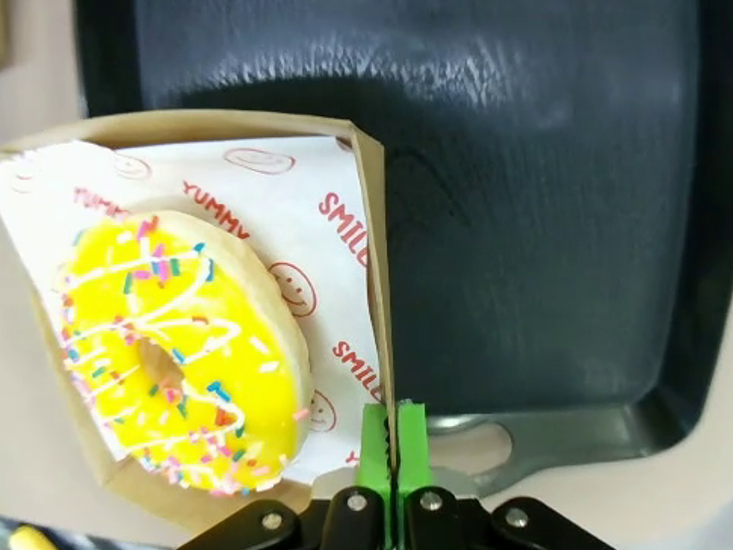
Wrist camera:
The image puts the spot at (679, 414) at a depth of 24.9 cm.
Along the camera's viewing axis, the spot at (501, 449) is 27.0 cm out.
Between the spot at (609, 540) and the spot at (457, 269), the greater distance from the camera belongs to the spot at (609, 540).
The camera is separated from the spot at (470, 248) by 24.1 cm.
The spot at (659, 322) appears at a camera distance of 24.9 cm.
